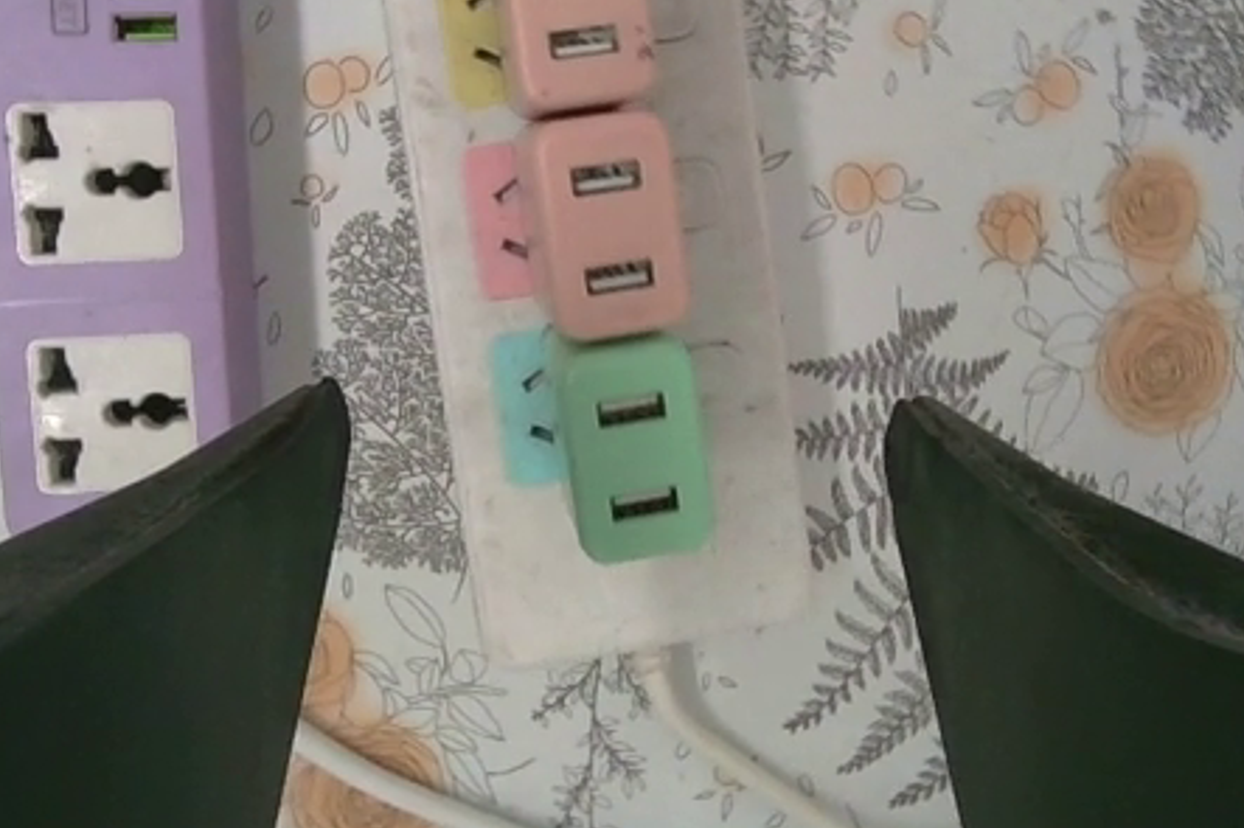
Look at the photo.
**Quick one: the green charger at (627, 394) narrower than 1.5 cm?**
no

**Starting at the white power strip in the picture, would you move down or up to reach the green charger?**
up

